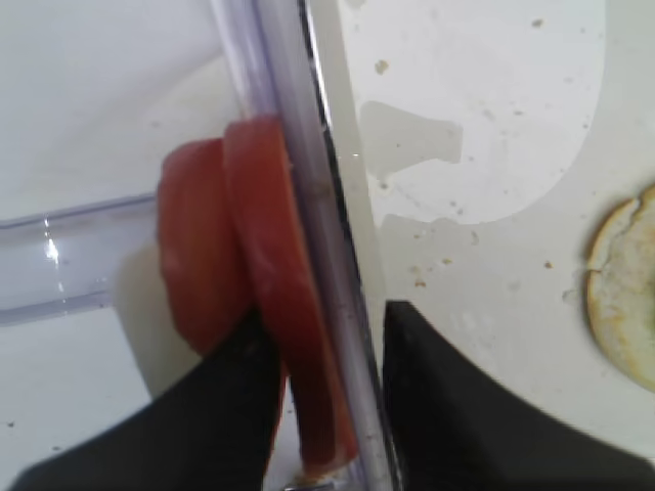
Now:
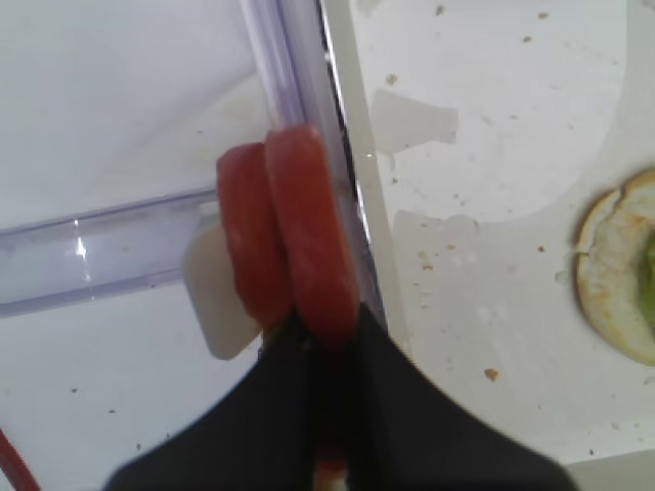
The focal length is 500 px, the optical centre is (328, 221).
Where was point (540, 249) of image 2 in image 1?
[547, 264]
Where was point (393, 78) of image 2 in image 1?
[383, 65]
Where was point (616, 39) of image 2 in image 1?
[639, 25]
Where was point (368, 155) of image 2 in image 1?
[354, 155]
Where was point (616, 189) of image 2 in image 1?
[634, 198]
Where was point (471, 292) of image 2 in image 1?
[468, 312]
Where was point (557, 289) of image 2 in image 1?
[564, 310]
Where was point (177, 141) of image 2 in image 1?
[127, 134]
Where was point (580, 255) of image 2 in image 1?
[592, 272]
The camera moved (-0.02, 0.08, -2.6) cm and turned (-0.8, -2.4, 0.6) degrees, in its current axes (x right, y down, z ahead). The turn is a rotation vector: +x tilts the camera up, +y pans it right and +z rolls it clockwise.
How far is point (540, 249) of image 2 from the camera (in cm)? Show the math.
Same point in image 1: (547, 264)
Lens distortion: small
Without the rotation = (547, 264) rotated by (0.8, 2.4, -0.6) degrees = (573, 255)
Parallax in x = 573 - 540 = 33 px
Pixels from centre = 573 - 328 = 245 px
Depth = (focal length * move right - pixels from centre * move ahead) / parallax = (500 * (-0.02) - 245 * (-2.6)) / 33 = (-10 - (-637)) / 33 = 627 / 33 = 19.0 cm
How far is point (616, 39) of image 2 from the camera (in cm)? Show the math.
Same point in image 1: (639, 25)
Lens distortion: small
Without the rotation = (639, 25) rotated by (0.8, 2.4, -0.6) degrees = (669, 8)
Parallax in x = 669 - 616 = 53 px
Pixels from centre = 669 - 328 = 341 px
Depth = (focal length * move right - pixels from centre * move ahead) / parallax = (500 * (-0.02) - 341 * (-2.6)) / 53 = (-10 - (-886.6)) / 53 = 876.6 / 53 = 16.5 cm
